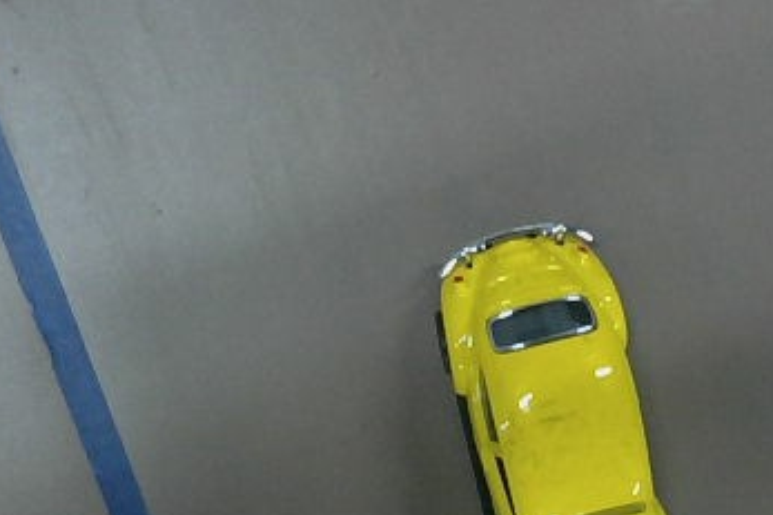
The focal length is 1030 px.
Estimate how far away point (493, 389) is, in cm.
25.0
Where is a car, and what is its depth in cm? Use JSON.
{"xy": [533, 328], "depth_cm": 25.0}
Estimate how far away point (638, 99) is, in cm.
27.6
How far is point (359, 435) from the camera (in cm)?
28.0
